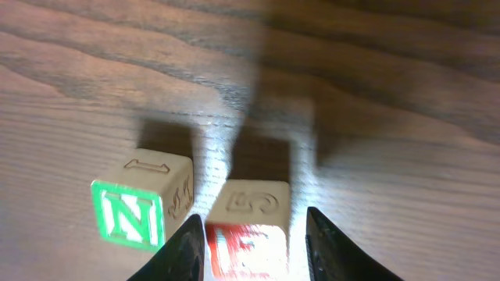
[request] Report the depth value at the K-sided block at x=143, y=190. Tell me briefly.
[reply] 9.4 cm, roughly.
[request] What gripper opening do I need for the K-sided block at x=143, y=190? Tell me briefly.
[reply] It measures about 4.1 cm.
[request] How far away from the viewer does the green block at x=129, y=209 sit? Tell me briefly.
[reply] It's roughly 9.7 cm from the lens.
